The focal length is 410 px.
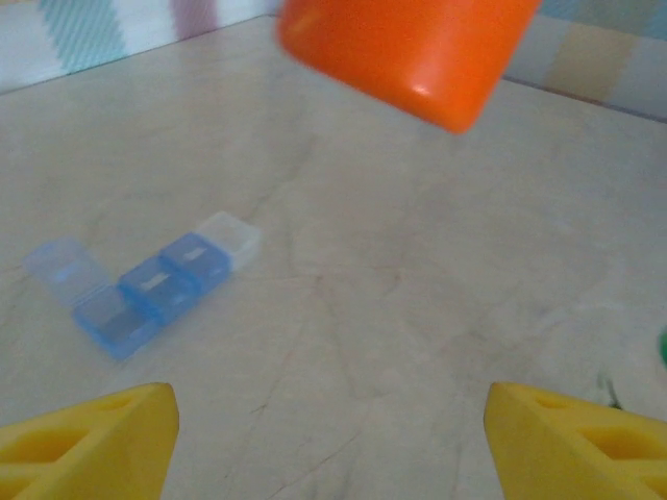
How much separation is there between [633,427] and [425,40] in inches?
3.03

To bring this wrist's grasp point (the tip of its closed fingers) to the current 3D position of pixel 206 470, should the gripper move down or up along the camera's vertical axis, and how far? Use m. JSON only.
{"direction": "down", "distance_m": 0.065}

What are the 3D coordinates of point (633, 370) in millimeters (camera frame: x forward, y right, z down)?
(241, 182, 71)

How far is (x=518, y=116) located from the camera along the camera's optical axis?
49.6 cm

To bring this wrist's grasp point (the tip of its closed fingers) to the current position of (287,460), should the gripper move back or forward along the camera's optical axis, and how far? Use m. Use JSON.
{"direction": "forward", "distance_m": 0.099}

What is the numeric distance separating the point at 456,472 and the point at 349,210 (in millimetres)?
202

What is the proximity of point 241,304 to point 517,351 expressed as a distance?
0.171 m

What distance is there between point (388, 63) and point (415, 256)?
0.766ft

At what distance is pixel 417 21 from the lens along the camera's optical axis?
73 mm

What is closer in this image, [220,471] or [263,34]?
[220,471]

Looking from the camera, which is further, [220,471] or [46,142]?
[46,142]

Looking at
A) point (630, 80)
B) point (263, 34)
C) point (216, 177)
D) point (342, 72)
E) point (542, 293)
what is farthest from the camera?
point (263, 34)

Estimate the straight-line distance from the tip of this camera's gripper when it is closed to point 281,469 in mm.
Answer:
118

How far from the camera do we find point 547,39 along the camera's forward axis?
22.84 inches

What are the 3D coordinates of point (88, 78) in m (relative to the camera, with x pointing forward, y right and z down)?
(0.482, -0.285, -0.206)

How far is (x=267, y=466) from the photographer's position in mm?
189

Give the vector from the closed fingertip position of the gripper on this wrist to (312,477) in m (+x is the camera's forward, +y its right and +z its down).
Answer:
(0.094, -0.008, 0.069)

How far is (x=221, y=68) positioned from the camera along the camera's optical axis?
536 mm

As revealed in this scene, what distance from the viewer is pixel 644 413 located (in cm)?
22.2

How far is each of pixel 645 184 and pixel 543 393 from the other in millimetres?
425

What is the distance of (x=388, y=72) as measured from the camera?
0.250 ft

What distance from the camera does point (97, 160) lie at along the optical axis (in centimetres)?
36.1

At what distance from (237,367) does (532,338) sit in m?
0.180

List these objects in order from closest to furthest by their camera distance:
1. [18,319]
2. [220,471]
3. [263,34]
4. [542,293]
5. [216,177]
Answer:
1. [220,471]
2. [18,319]
3. [542,293]
4. [216,177]
5. [263,34]

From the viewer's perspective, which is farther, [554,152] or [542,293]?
[554,152]

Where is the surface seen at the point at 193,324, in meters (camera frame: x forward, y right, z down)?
(0.244, -0.080, 0.044)

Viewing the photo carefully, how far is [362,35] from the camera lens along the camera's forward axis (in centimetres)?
7.4
